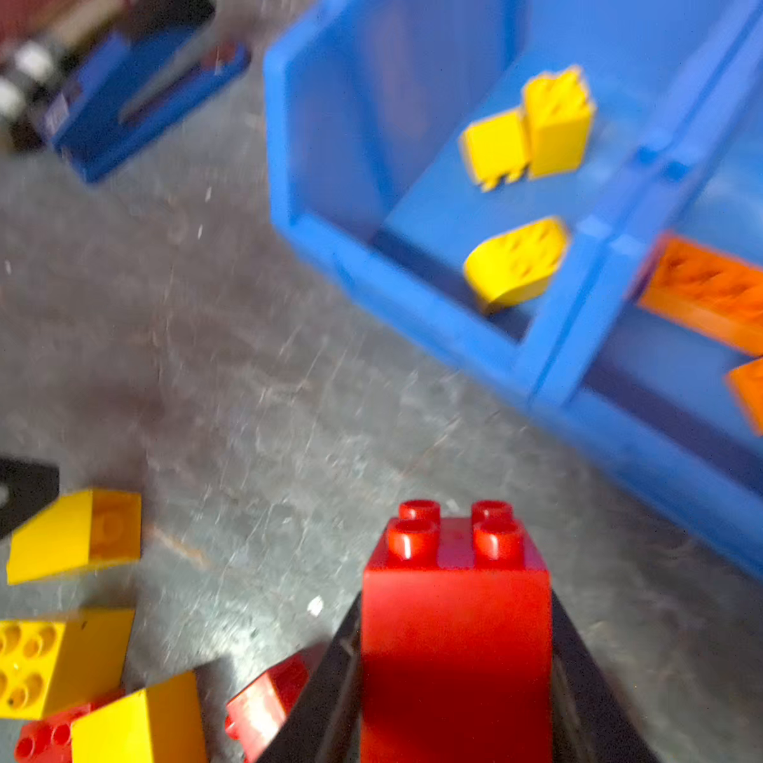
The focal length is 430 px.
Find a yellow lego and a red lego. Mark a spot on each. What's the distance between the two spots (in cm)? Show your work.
Yellow lego: at (53, 663), depth ~ 17.3 cm
Red lego: at (456, 599), depth ~ 7.7 cm
Gap in the image plane ~ 17.7 cm
Depth gap = 17.3 - 7.7 = 9.6 cm
Distance = sqrt(gap in the image plane**2 + depth gap**2) = sqrt(17.7**2 + 9.6**2) = 20.1 cm
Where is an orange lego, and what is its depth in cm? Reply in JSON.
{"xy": [718, 295], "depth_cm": 21.1}
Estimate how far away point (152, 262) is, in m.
0.28
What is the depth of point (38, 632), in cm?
17.7
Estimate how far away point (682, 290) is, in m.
0.21
